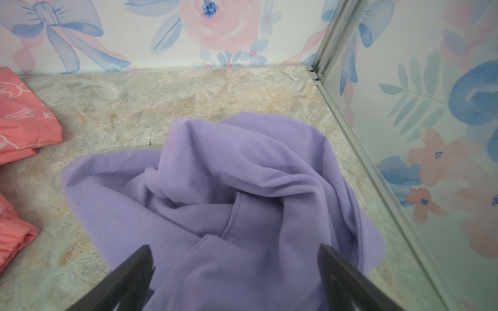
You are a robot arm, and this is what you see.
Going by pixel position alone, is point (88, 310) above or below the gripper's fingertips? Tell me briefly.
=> Point (88, 310) appears below the gripper's fingertips in the image.
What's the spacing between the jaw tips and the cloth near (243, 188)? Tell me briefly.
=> About 6.5 cm from the cloth near (243, 188).
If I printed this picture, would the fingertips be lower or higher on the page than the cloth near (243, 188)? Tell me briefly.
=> In the picture, the fingertips appear lower than the cloth near (243, 188).
